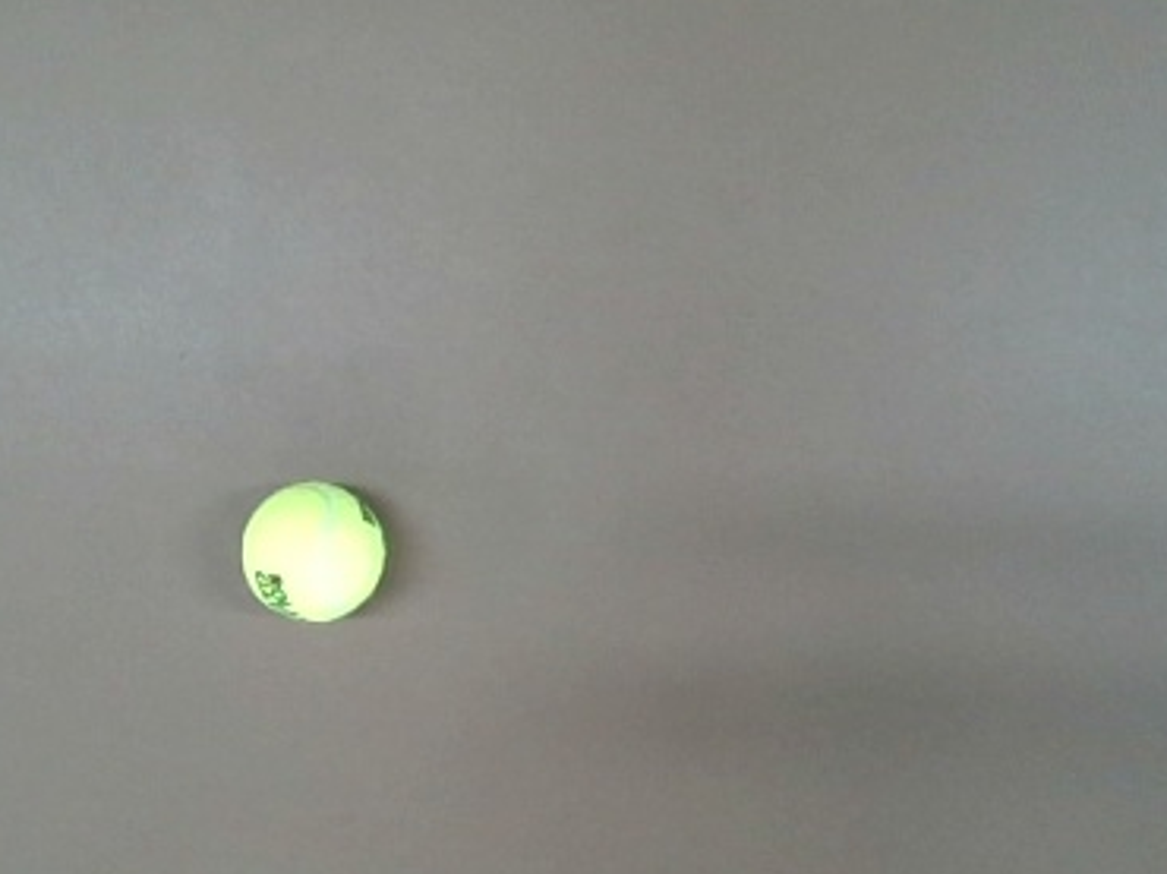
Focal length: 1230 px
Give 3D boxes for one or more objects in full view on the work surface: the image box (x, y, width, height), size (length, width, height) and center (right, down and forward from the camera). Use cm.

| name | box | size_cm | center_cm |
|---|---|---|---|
| yellow tennis ball | [243, 480, 142, 142] | [6.4, 6.3, 5.3] | [-13.0, 5.4, 59.5] |

